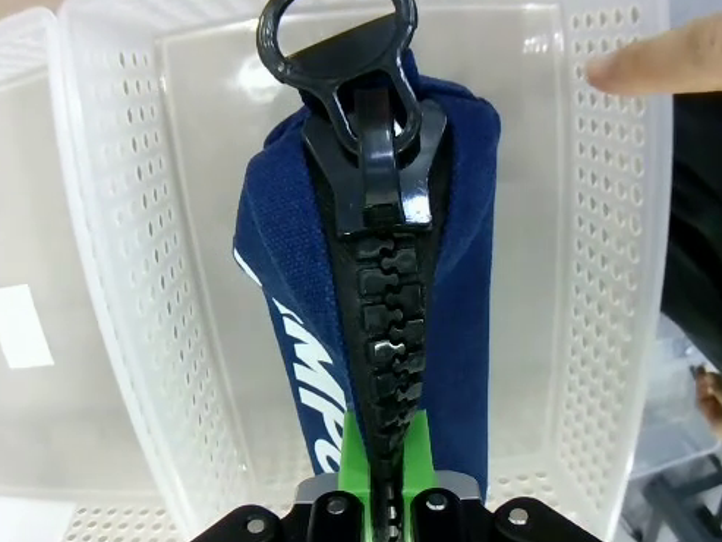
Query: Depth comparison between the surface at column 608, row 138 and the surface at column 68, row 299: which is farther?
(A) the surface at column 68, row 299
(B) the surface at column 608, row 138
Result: (A) the surface at column 68, row 299
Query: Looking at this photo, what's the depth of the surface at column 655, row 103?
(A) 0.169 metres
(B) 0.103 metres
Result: (A) 0.169 metres
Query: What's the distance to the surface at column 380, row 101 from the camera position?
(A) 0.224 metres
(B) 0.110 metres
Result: (B) 0.110 metres
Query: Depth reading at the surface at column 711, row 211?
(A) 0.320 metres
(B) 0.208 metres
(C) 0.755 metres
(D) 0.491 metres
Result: (A) 0.320 metres
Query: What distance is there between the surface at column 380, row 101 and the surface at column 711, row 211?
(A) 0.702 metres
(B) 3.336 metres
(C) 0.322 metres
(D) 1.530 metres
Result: (C) 0.322 metres
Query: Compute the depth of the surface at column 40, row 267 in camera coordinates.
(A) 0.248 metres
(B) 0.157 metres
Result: (A) 0.248 metres
